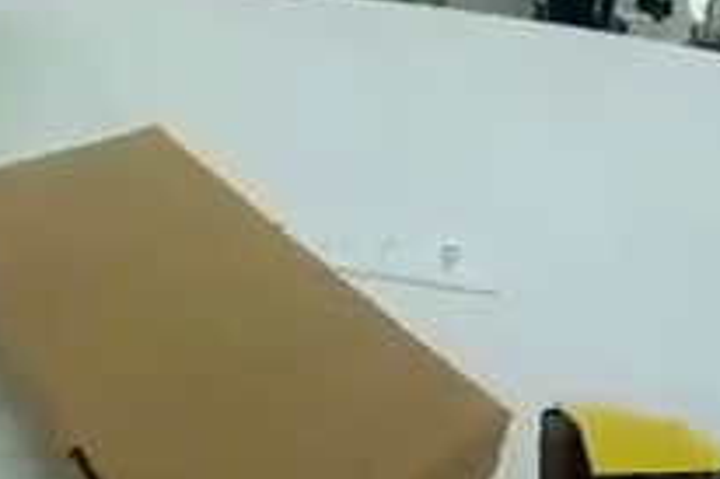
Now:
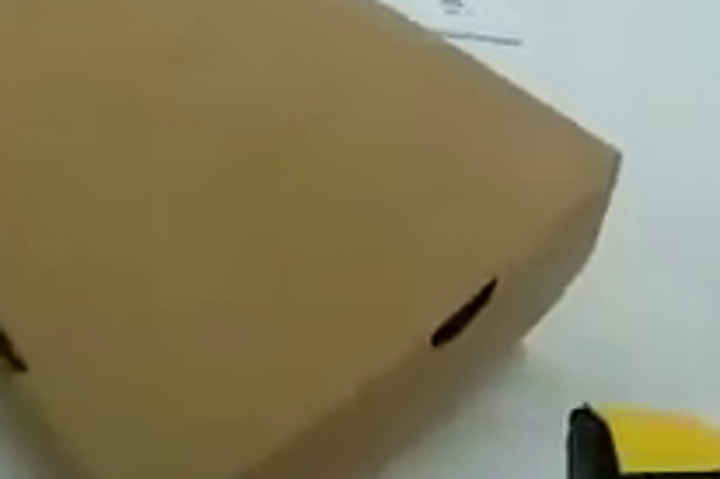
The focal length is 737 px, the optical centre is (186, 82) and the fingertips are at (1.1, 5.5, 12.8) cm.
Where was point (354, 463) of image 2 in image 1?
out of view
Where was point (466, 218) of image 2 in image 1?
[395, 438]
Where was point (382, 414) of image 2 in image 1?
out of view
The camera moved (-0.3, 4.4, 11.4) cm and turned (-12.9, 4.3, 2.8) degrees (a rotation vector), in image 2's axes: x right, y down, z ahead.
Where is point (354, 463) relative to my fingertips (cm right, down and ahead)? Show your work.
Match in image 1: out of view, so can't triangulate
Depth by eye ≈ 14.5 cm
Right of the camera ≈ 3.7 cm
Down from the camera ≈ 8.5 cm
Offset = (right, down, depth) - fingertips = (3.7, 8.5, 14.5) - (1.1, 5.5, 12.8) = (2.6, 3.0, 1.7) cm
Between the fingers? no
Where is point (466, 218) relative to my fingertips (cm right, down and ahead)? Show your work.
Match in image 1: (395, 438)
Lens distortion: too large to triangulate
Depth by eye ≈ 15.1 cm
Right of the camera ≈ 6.1 cm
Down from the camera ≈ 3.0 cm
Offset = (right, down, depth) - fingertips = (6.1, 3.0, 15.1) - (1.1, 5.5, 12.8) = (5.0, -2.5, 2.3) cm
Between the fingers? no
